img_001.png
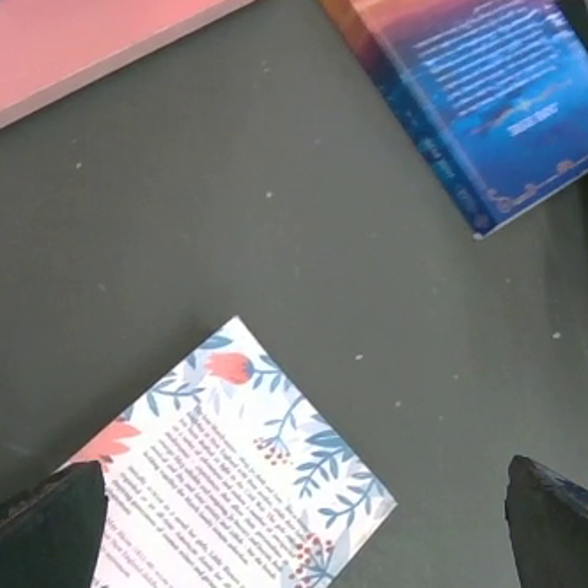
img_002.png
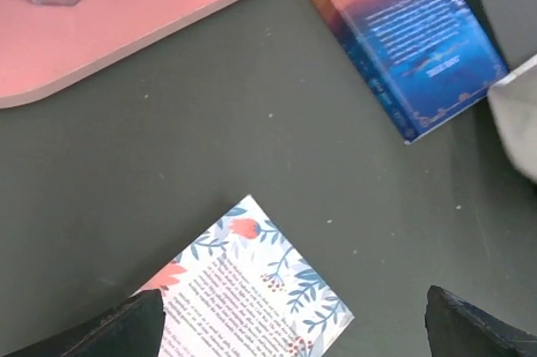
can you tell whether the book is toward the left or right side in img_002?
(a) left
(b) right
b
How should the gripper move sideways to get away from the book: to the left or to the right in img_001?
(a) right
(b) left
b
